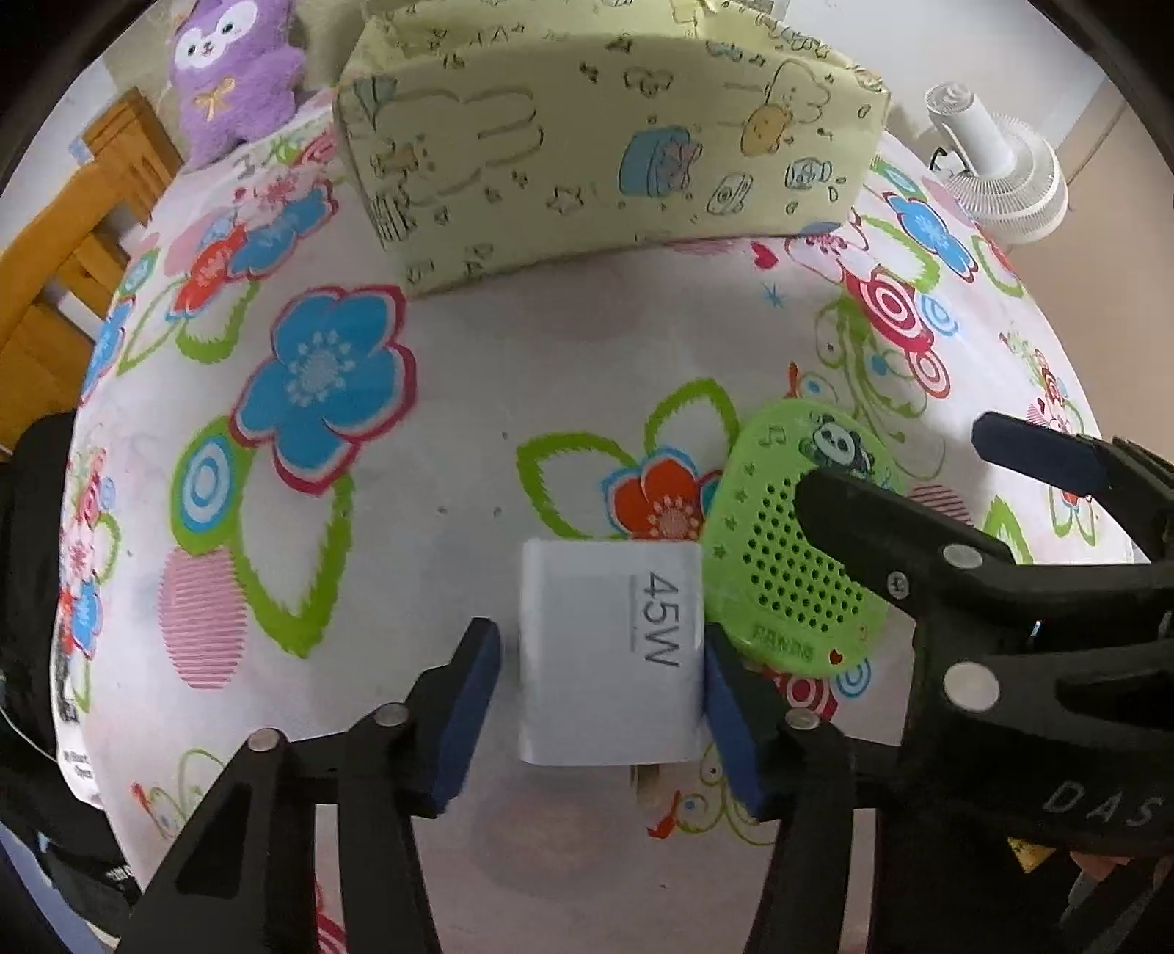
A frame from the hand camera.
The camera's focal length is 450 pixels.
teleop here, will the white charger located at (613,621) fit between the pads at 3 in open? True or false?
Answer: True
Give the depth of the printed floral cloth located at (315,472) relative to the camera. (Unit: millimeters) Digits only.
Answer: 135
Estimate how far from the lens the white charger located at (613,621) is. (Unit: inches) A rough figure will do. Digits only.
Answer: 4
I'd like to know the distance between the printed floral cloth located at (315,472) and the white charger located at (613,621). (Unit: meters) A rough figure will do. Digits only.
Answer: 0.11
